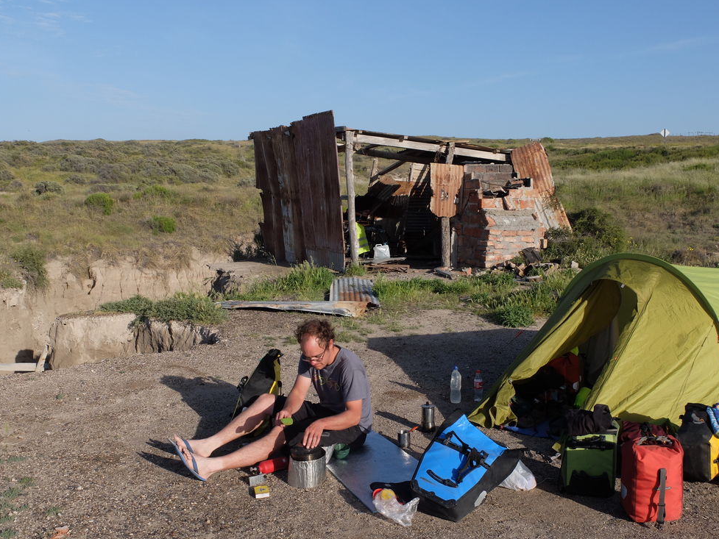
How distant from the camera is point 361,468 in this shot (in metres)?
4.59

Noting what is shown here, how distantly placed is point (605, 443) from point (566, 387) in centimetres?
169

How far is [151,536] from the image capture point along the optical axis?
3.81 m

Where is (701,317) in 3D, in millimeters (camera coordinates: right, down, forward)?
(2726, 381, 5024)

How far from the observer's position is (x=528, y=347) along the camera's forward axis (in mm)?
5921

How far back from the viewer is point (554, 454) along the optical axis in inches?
193

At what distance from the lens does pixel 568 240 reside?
12.9 m

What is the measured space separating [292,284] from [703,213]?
12.6m

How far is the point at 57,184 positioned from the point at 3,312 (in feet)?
57.4

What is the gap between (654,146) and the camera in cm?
4884

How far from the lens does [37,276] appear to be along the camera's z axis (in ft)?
46.3

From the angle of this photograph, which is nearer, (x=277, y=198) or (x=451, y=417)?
(x=451, y=417)

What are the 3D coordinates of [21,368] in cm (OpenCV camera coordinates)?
(-487, 143, 912)

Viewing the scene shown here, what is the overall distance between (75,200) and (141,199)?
2.26 meters

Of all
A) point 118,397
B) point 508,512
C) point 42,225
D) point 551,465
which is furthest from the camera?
point 42,225

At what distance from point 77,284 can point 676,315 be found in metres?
13.4

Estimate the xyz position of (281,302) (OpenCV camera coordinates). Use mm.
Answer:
(-1236, 525, 10014)

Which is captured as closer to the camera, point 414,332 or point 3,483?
point 3,483

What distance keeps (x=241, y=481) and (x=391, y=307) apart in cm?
586

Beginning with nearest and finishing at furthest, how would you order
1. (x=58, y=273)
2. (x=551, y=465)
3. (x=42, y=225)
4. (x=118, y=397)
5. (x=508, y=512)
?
(x=508, y=512)
(x=551, y=465)
(x=118, y=397)
(x=58, y=273)
(x=42, y=225)

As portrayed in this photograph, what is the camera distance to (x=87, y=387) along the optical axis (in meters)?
6.72

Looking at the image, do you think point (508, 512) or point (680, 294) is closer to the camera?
point (508, 512)

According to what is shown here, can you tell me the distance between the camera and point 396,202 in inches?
605
